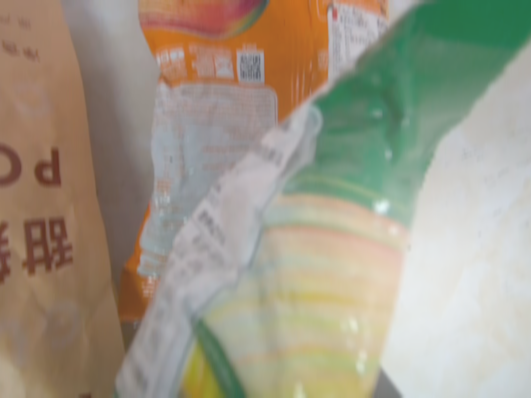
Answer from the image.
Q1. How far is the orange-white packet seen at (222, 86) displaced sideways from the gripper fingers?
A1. Left 0.4in

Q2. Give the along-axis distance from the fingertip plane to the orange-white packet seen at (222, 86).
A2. ~2.5in

